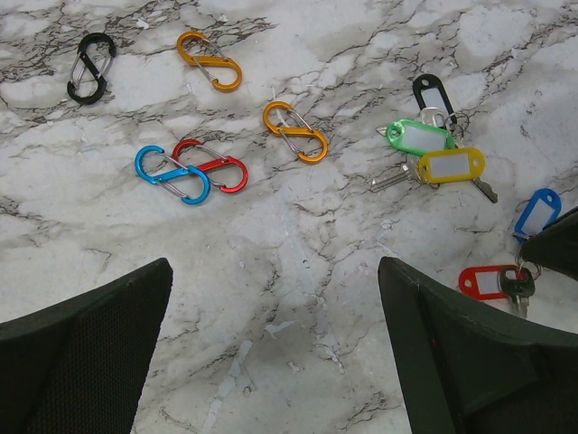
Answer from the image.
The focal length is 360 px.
Which vertical edge of the picture, right or left, is nearest to the green-tagged key at (414, 137)?
Right

Which side edge of the image is the green-tagged key at (414, 137) not nearer to than the black clip at (93, 38), right or left?
Left

Would cropping away the left half of the photo leave the yellow-tagged key at (450, 165) in it?
Yes

Which way must the camera pan, left or right, for the blue-tagged key at (543, 210) to leave the frame without ever passing the middle?
Left

From the camera's view, the space between the blue-tagged key at (543, 210) and the black clip at (93, 38) lies on which side of the blue-tagged key at (543, 210), left or right?
Left

